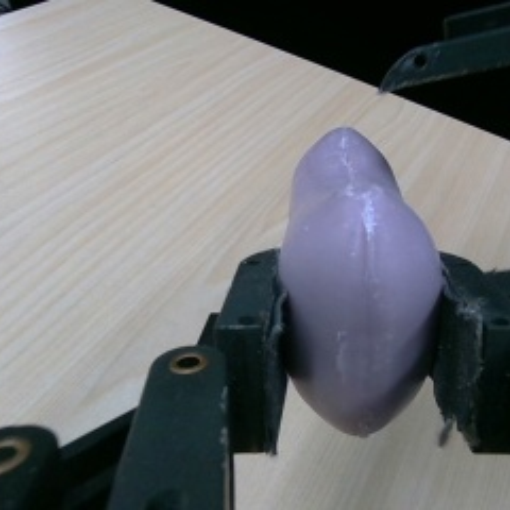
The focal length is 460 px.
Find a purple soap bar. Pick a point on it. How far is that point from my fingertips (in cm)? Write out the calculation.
Where the fingertips would meet: at (356, 285), depth ~ 11.4 cm
Purple soap bar: at (358, 283), depth ~ 7.9 cm
Ahead = object depth - fingertip depth = 7.9 - 11.4 = -3.5 cm
Right of the fingertips ~ -0.3 cm
Down from the fingertips ~ -0.3 cm
Total distance = sqrt(ahead**2 + right**2 + down**2) = sqrt((-3.5)**2 + (-0.3)**2 + (-0.3)**2) = 3.5 cm
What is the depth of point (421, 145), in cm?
40.7
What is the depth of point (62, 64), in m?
0.401
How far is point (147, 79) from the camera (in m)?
0.408
